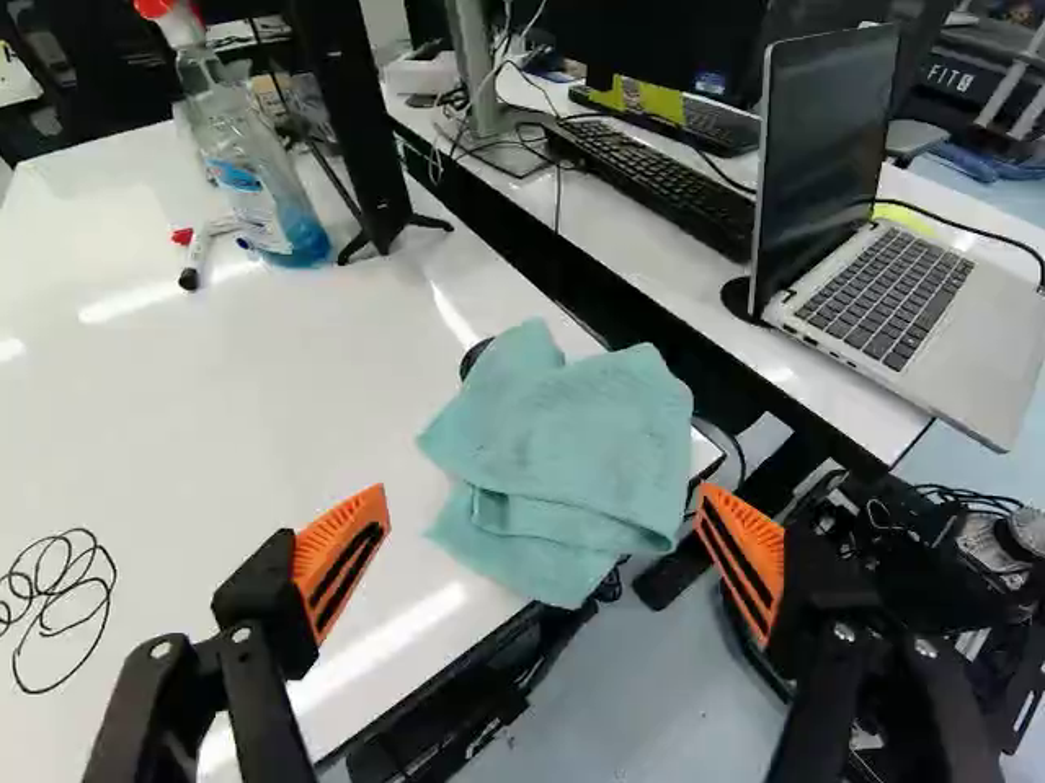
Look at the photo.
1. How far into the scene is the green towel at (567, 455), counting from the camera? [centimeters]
26.7 centimeters
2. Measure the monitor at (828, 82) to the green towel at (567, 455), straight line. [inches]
16.4 inches
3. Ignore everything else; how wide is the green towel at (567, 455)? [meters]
0.216 meters
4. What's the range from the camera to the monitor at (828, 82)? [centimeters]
34.4 centimeters
